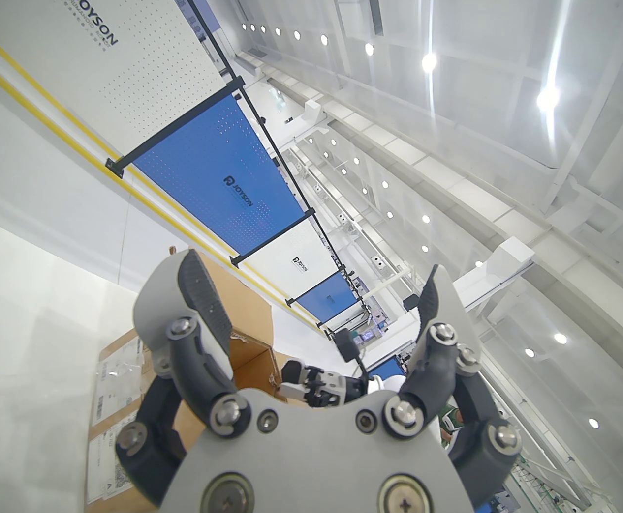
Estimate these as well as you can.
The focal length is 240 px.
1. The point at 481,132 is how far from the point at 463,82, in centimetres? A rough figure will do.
around 89 cm
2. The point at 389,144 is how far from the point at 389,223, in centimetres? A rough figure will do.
around 248 cm
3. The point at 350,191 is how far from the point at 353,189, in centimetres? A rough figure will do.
around 10 cm
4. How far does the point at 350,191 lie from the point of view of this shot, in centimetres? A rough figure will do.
around 774 cm
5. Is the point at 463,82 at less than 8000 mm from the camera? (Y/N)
Y
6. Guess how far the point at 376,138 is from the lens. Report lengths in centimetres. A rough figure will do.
around 605 cm
